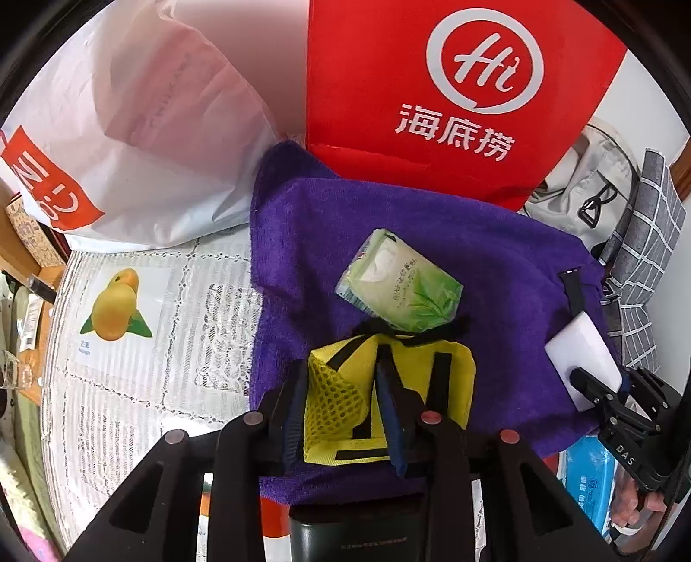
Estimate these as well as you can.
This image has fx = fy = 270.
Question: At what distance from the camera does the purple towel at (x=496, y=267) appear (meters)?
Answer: 0.217m

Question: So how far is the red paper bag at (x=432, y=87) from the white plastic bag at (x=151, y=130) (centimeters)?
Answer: 16.7cm

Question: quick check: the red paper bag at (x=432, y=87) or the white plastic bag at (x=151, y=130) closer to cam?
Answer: the white plastic bag

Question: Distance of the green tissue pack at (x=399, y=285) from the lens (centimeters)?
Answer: 17.1cm

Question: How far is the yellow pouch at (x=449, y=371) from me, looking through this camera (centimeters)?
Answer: 13.8cm

